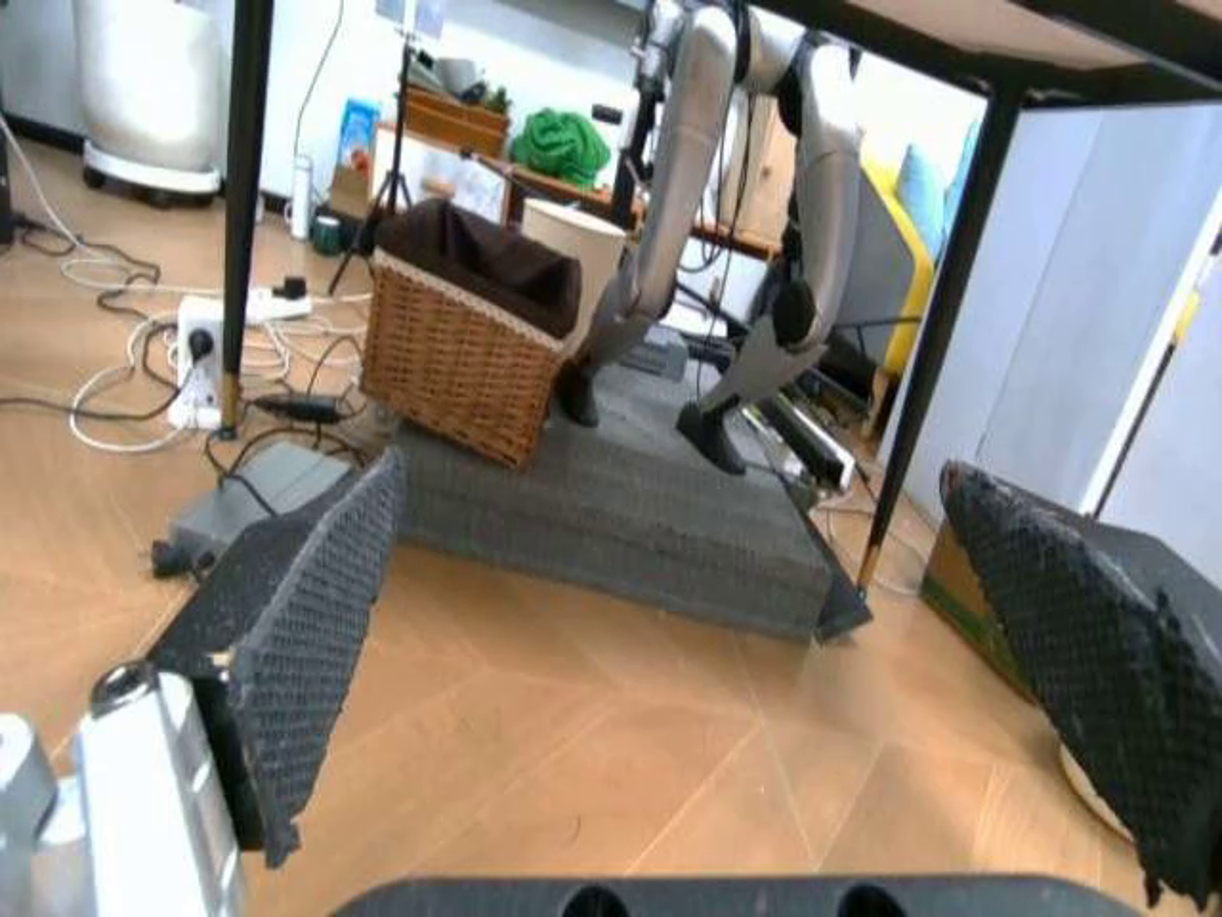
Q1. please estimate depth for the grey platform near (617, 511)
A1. approx. 101.7 centimeters

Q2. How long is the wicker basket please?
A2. approx. 29.2 centimeters

